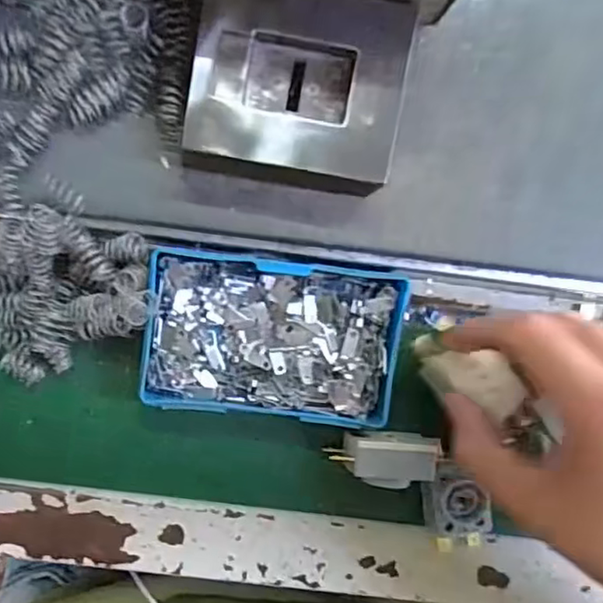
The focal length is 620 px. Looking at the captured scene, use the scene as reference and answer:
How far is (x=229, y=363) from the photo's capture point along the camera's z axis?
0.962 ft

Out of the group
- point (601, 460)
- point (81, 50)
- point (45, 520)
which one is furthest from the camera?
point (45, 520)

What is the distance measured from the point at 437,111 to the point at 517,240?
6.5 cm

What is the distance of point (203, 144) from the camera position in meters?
0.25

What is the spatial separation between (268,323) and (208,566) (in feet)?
0.41

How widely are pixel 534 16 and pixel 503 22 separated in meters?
0.01

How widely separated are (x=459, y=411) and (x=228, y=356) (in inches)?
4.14

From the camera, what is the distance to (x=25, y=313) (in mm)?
272

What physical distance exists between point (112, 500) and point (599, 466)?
0.21 m

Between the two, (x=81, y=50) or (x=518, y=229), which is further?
(x=518, y=229)

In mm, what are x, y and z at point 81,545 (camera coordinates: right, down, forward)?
(-110, 121, 284)

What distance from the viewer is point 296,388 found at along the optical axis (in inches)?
11.52

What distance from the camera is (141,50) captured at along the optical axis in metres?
0.26

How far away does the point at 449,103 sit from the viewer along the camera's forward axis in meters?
0.29

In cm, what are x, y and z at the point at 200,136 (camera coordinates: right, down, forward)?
(-4.1, -6.2, 24.6)

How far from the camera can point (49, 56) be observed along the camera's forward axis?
0.25 m

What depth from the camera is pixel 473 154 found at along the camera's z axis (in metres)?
0.29

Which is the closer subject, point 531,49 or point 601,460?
point 601,460

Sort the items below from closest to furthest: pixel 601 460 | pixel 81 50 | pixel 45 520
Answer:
pixel 601 460
pixel 81 50
pixel 45 520

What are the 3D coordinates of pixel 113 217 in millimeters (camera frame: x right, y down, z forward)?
(-81, -35, 264)

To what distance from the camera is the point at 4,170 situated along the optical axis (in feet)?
0.82

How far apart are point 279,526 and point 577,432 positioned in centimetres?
14.3
